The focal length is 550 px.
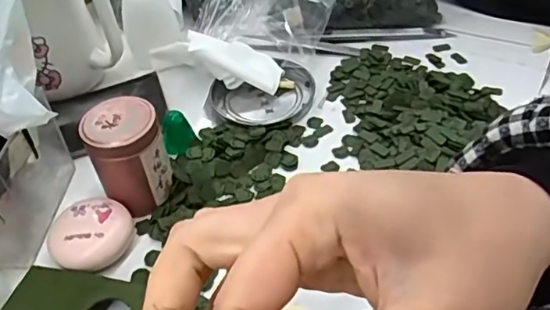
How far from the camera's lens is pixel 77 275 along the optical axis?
0.307 m

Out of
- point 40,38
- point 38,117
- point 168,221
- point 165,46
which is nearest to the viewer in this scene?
point 38,117

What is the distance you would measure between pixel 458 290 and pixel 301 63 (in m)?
0.317

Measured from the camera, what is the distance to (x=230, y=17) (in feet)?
1.612

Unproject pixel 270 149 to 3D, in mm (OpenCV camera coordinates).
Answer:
(-3, -3, 378)

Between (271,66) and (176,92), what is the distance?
91 mm

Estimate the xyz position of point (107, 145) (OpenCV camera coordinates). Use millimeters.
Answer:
(-95, -5, 313)

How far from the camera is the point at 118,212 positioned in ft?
1.091

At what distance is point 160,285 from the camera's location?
18.2 cm

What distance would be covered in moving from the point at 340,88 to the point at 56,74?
21.7 cm

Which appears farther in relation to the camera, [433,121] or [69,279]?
[433,121]

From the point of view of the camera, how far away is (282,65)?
1.465 feet

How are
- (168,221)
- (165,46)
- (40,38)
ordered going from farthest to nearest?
1. (165,46)
2. (40,38)
3. (168,221)

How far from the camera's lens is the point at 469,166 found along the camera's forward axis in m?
0.226

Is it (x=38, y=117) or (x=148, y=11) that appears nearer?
(x=38, y=117)

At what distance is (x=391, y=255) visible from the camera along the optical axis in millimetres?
162

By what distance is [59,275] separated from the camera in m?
0.311

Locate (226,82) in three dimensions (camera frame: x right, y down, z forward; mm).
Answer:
(-37, -56, 430)

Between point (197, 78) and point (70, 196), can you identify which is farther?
point (197, 78)

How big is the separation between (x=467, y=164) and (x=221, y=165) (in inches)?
7.25

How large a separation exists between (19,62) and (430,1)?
0.330 metres

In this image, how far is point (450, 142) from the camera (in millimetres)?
361

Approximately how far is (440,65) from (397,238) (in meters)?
0.313
